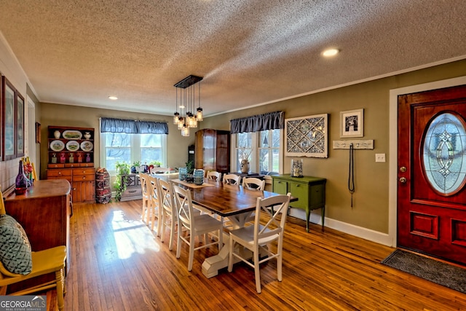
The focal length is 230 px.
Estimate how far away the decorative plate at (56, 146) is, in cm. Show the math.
Opposite edges: (49, 145), (64, 145)
Real span ~ 36.4 cm
Span in pixels = 64 - 49 = 15 px
Distance = focal length * real span / span in pixels = 230 * 36.4 / 15 = 558.1 cm
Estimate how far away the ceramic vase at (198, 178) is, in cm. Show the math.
Opposite edges: (198, 169), (198, 185)
Real span ~ 25.5 cm
Span in pixels = 185 - 169 = 16 px
Distance = focal length * real span / span in pixels = 230 * 25.5 / 16 = 366.6 cm
